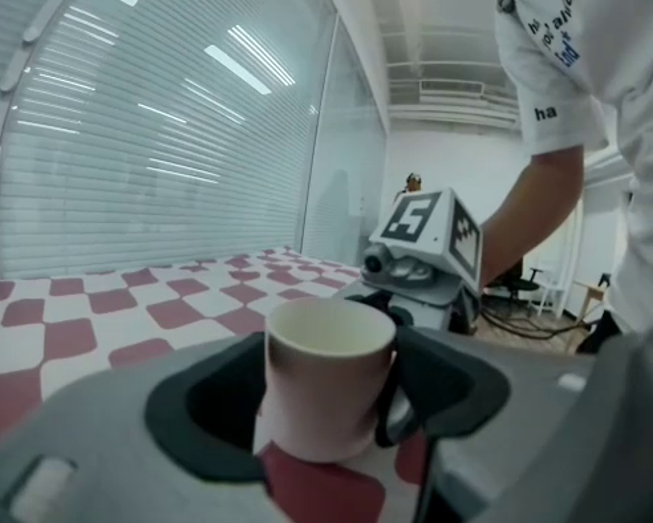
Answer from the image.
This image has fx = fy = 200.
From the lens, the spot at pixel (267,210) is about 761 millimeters away.
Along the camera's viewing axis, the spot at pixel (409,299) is 155 millimeters out.
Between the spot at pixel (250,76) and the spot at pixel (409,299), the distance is 811 millimeters.
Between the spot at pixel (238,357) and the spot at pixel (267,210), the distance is 745 millimeters.
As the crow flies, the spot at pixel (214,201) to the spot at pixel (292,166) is 442 millimeters.
